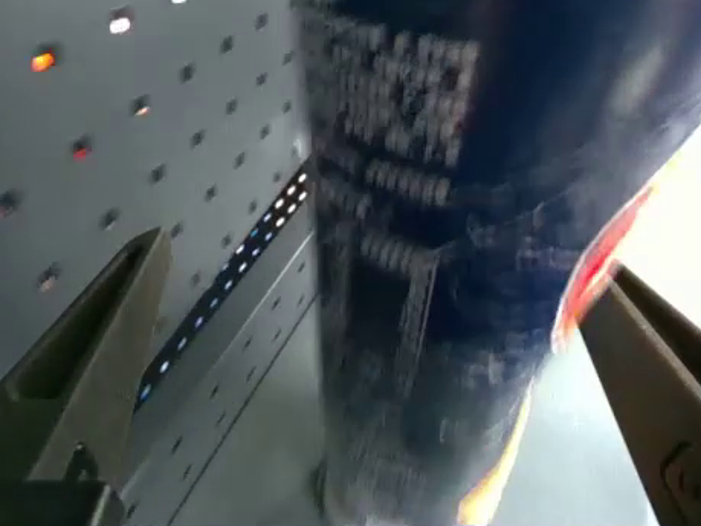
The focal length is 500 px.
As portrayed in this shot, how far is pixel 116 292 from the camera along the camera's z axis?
0.096 metres

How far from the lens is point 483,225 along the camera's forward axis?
0.070 m

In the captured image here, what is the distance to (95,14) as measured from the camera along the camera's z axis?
132 mm

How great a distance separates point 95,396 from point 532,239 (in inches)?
2.85

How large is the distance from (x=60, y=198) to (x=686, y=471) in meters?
0.155

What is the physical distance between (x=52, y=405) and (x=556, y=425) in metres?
0.220

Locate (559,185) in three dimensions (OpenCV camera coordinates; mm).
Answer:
(27, -10, 65)

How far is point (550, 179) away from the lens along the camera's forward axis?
0.211ft

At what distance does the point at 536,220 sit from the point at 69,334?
79mm

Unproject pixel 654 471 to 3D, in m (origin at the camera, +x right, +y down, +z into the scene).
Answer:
(0.054, 0.037, 0.089)

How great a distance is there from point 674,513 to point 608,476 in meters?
0.150

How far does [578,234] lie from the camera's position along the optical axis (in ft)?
0.233

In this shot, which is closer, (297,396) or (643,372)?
(643,372)

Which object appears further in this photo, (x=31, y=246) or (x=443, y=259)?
(x=31, y=246)

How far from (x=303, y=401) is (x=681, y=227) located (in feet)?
0.932

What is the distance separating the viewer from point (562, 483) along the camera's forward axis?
212 mm

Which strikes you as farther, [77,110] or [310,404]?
[310,404]

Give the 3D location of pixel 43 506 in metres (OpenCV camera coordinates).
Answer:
(-0.038, 0.030, 0.059)

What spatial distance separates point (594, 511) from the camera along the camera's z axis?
0.204m

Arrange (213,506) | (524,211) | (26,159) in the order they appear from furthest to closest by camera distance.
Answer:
(213,506) > (26,159) > (524,211)

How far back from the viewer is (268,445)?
0.220 meters

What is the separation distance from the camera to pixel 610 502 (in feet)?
0.678

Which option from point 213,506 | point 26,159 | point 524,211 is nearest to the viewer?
point 524,211
